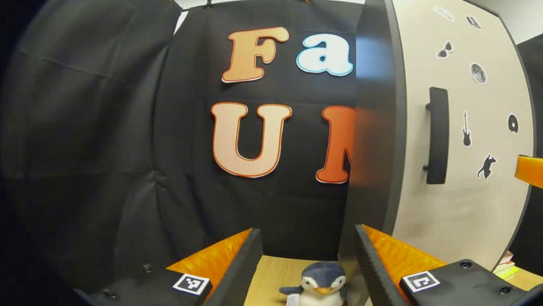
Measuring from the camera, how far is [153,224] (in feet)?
2.451

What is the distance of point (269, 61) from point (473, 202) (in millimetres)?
855

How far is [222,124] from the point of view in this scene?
79.0 cm

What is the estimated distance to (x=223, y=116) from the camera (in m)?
0.790

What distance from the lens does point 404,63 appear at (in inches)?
9.23

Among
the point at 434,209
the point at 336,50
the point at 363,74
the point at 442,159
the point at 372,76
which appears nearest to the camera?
the point at 442,159

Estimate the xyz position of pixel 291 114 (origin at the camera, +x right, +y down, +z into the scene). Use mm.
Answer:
(72, -160, 735)

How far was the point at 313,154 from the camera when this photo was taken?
2.343ft

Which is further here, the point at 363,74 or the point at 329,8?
the point at 329,8

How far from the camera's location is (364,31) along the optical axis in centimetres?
43.4

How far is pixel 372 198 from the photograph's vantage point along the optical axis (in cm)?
32.7

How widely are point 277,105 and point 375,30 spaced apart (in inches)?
18.51

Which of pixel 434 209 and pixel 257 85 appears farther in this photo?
pixel 257 85

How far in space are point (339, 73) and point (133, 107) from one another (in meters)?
0.863

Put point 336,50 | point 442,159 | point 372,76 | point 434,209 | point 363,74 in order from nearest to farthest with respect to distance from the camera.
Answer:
1. point 442,159
2. point 434,209
3. point 372,76
4. point 363,74
5. point 336,50

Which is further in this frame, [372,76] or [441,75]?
[372,76]

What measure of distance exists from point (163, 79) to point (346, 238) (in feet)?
3.307

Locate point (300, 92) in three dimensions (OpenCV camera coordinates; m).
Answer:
(0.107, -0.259, 0.739)

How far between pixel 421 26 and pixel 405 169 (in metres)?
0.288

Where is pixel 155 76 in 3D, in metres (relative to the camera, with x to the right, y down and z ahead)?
(-0.561, -0.380, 0.798)

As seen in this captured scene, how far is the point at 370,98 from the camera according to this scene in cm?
38.8

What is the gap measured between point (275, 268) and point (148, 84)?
0.997 metres

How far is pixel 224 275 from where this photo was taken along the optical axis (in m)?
0.090
